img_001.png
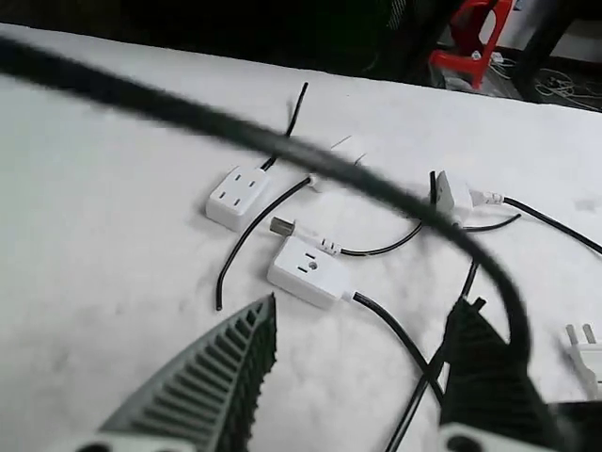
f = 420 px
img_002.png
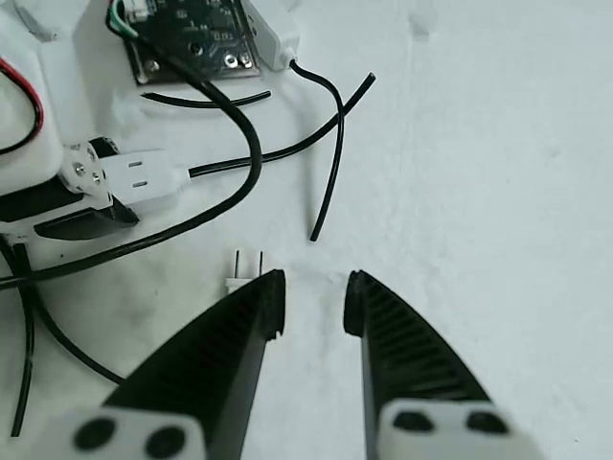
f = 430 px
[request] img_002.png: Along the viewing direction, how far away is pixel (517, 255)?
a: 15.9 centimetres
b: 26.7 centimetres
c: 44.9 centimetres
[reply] b: 26.7 centimetres
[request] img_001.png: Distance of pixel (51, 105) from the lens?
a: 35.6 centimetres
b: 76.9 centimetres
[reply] a: 35.6 centimetres
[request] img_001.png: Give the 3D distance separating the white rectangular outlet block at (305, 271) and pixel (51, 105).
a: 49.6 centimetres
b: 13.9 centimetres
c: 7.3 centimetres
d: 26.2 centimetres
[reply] d: 26.2 centimetres
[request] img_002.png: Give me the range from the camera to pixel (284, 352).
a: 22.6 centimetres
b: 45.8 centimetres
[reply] a: 22.6 centimetres
